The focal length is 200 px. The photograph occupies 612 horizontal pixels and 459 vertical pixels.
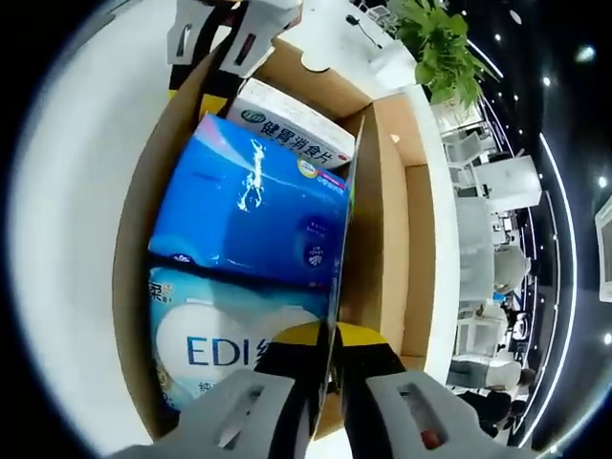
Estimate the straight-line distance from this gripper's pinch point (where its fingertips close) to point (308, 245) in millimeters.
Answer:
51

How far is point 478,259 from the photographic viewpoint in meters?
0.637

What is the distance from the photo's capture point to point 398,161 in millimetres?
243

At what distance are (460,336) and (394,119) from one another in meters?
2.234

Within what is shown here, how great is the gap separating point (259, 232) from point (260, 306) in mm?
45

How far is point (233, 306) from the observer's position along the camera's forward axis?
10.1 centimetres

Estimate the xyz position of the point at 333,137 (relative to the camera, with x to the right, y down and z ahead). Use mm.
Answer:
(13, -84, 164)

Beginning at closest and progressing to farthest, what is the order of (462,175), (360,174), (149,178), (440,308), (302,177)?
(149,178) < (302,177) < (360,174) < (440,308) < (462,175)

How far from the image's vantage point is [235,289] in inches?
4.21

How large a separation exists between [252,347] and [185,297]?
0.048 metres

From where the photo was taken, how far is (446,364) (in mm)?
528

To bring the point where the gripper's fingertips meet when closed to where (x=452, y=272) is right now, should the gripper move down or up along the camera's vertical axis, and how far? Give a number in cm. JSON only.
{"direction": "down", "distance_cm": 7.9}

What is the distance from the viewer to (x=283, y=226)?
128 millimetres

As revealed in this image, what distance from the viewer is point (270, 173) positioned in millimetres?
126

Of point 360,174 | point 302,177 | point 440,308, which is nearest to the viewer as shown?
point 302,177

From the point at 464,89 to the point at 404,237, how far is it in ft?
1.429

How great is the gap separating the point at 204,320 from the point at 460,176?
2669mm

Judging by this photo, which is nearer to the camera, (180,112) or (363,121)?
(180,112)

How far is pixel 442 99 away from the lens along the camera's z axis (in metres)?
0.381

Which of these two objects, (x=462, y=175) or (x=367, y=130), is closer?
(x=367, y=130)

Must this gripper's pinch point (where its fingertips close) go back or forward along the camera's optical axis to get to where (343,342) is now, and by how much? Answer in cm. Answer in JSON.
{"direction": "back", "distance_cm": 4.4}

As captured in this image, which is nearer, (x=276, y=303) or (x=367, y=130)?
(x=276, y=303)

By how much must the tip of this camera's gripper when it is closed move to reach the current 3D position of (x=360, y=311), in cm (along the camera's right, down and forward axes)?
(2.0, 0.5, 1.6)

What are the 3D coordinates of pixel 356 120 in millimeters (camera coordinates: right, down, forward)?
(39, -117, 187)

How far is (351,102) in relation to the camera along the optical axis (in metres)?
0.177

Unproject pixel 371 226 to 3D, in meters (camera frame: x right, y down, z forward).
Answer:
(0.041, -0.005, 0.154)

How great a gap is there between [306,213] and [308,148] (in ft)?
0.214
